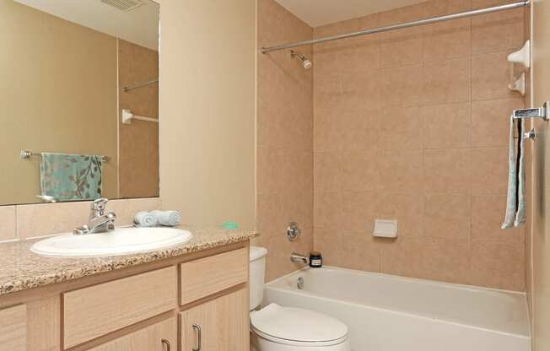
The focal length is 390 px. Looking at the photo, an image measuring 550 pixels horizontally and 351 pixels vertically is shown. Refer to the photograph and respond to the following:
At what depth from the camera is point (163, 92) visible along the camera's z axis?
1827mm

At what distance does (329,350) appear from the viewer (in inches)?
66.4

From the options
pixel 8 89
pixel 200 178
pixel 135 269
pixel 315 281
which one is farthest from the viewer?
pixel 315 281

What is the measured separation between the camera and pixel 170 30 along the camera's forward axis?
6.13 feet

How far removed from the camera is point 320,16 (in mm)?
2984

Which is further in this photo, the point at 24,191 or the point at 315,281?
the point at 315,281

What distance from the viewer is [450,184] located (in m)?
2.66

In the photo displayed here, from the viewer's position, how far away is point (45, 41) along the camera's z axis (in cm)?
141

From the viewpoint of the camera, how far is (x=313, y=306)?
2.29 meters

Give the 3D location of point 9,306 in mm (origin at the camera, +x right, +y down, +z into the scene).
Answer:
(-553, 273, 811)

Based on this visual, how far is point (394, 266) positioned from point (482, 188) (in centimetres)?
81

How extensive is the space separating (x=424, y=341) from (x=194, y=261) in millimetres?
1347

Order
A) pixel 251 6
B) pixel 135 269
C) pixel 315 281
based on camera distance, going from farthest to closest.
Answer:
pixel 315 281, pixel 251 6, pixel 135 269

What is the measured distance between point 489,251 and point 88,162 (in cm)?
242

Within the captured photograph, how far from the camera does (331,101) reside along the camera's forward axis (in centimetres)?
313

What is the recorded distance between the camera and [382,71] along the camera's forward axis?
114 inches

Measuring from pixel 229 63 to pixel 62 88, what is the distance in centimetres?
102

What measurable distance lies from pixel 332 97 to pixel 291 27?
0.63 metres

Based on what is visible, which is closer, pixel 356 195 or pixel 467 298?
pixel 467 298

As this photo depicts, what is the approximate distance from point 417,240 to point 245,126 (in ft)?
4.80

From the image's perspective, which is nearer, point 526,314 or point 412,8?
point 526,314

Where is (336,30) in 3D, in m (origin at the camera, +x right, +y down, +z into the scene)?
(0.49, -1.16, 3.11)

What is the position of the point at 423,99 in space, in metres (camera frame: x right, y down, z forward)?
(1.05, -0.53, 2.75)
